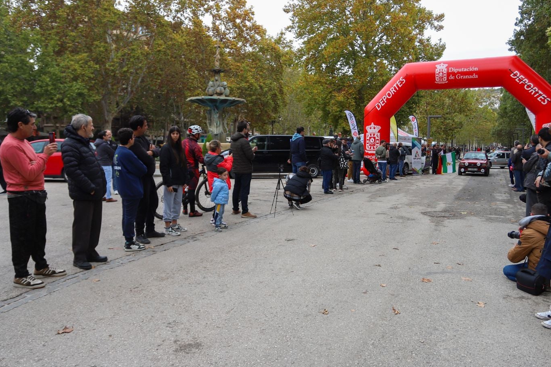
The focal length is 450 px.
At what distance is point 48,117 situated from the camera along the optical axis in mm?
40239

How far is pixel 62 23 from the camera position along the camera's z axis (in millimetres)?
32732

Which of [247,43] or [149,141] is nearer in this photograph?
[149,141]

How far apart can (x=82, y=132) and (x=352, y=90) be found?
26215 millimetres

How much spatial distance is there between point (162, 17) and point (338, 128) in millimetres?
15894

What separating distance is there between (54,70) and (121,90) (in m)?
8.97

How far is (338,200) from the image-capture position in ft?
42.8

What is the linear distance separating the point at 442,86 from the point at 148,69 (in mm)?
25804

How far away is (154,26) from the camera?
112 feet

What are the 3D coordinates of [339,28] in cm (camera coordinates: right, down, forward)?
(430, -1048, 2973)

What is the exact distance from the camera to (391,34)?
2875cm

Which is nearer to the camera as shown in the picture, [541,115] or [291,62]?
[541,115]

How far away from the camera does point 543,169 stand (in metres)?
6.25

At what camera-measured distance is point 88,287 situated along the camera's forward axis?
200 inches

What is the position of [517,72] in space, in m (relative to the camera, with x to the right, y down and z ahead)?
(9.16, -4.22, 16.49)

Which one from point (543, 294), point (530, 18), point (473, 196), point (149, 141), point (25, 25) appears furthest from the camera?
point (25, 25)

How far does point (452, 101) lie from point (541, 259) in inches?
2172

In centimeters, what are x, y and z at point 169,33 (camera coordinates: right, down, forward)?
(-806, -1144, 3402)

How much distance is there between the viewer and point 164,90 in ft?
138

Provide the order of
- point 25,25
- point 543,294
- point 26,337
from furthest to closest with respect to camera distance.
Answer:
point 25,25, point 543,294, point 26,337

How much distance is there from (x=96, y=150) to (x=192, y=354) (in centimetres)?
860

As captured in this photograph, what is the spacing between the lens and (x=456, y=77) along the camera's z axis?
1789 cm

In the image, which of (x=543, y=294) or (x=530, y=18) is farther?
(x=530, y=18)
